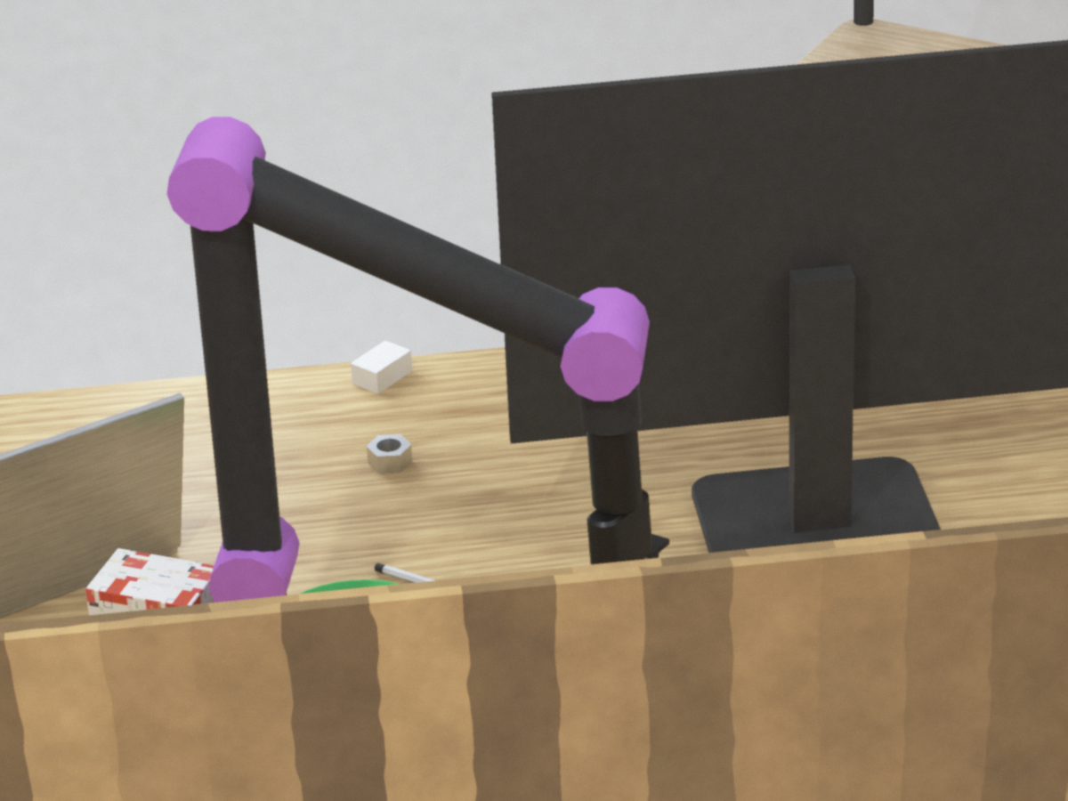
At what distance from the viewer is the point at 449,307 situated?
2.395 metres

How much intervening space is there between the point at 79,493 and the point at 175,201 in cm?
51.9

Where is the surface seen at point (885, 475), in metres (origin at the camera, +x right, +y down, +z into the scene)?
(0.340, 0.073, 2.963)

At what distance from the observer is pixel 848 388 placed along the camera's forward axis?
2810 mm

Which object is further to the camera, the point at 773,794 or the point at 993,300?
the point at 993,300

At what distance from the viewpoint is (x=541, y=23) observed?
534.2 cm

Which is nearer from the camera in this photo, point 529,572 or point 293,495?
point 529,572

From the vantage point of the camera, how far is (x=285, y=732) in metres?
2.232

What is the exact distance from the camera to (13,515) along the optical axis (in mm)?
2753

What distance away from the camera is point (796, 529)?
288.5 centimetres

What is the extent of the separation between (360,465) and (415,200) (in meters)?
1.808

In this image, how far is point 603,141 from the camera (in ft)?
8.779

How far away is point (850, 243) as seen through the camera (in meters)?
2.760

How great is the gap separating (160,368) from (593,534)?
2.012 m

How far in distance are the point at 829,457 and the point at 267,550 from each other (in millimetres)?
593

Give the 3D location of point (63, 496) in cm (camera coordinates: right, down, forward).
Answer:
(-42.6, 8.7, 277.3)

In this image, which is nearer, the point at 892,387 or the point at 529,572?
the point at 529,572
